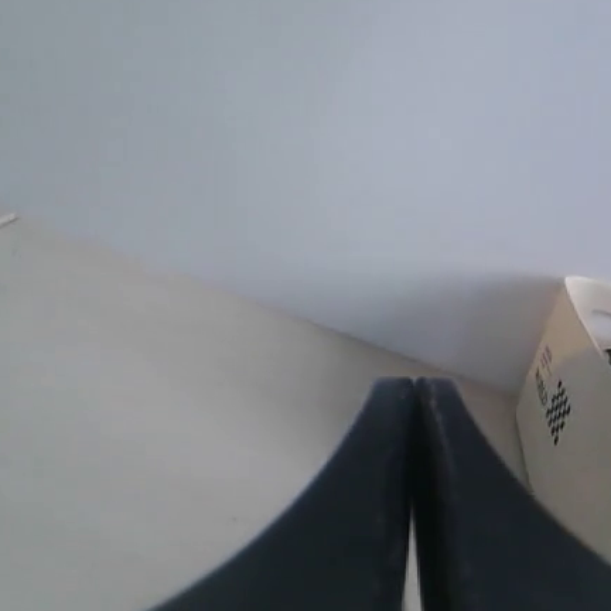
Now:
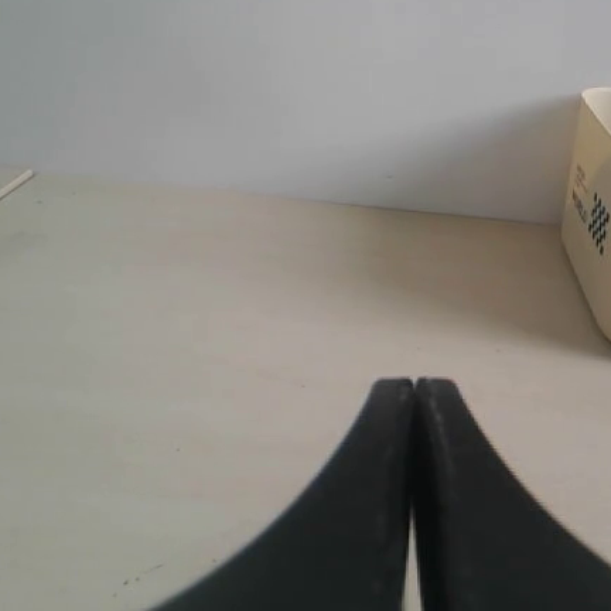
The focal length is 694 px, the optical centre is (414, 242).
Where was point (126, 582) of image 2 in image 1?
out of view
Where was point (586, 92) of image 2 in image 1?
[568, 279]
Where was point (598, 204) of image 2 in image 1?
[561, 393]
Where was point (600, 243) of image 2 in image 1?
[555, 433]
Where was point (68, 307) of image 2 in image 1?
[14, 371]
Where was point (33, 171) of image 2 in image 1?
[16, 217]
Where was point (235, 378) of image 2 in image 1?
[166, 490]
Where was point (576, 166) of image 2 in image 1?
[544, 345]
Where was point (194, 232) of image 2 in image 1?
[160, 319]
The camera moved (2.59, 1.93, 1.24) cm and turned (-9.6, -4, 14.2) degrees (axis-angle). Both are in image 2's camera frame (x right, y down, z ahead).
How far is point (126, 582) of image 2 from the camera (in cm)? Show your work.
Same point in image 1: out of view, so can't triangulate
Estimated depth ≈ 31.1 cm
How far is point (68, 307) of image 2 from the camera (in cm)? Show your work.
Same point in image 1: (14, 371)
Lens distortion: small
Corrected for the turn = (14, 371) rotated by (9.6, 4, -14.2) degrees = (112, 334)
Shift in x = 112 - 68 = 44 px
Pixels from centre = 112 - 414 = -302 px
Depth = (focal length · move right - pixels from centre · move ahead) / shift = (694 · 2.59 - (-302) · 1.24) / 44 = (1797.46 - (-374.48)) / 44 = 2171.94 / 44 = 49.4 cm
